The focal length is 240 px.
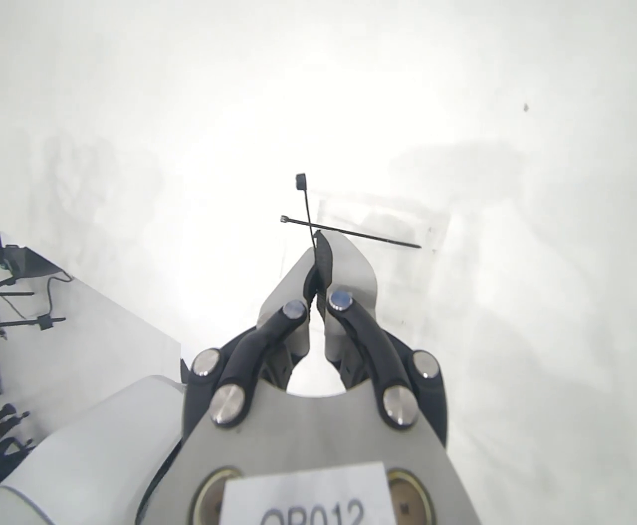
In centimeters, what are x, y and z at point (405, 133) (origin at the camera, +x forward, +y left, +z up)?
(15.5, -5.7, 8.0)

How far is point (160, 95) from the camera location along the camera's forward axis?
23.1 cm

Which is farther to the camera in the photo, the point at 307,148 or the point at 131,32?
the point at 131,32

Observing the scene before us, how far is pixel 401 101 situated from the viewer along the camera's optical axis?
0.502 feet

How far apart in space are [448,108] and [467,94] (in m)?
0.01

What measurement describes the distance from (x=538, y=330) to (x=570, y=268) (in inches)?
1.67

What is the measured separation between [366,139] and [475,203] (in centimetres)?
8.6

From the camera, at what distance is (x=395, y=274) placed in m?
0.17

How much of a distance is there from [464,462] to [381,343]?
190mm

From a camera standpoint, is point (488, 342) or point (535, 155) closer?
point (535, 155)

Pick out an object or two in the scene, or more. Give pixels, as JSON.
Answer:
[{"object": "zip tie", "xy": [306, 208]}, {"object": "clear sheet", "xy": [398, 218]}]

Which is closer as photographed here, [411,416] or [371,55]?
[411,416]

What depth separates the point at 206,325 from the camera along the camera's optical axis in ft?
0.83

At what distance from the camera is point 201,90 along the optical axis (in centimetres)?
21.1

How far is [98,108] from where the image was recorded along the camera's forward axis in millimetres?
270

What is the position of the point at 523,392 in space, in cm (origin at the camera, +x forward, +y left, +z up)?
(15.0, -13.4, -9.5)

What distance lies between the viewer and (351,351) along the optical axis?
2.90 inches

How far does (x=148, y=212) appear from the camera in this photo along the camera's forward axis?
264mm
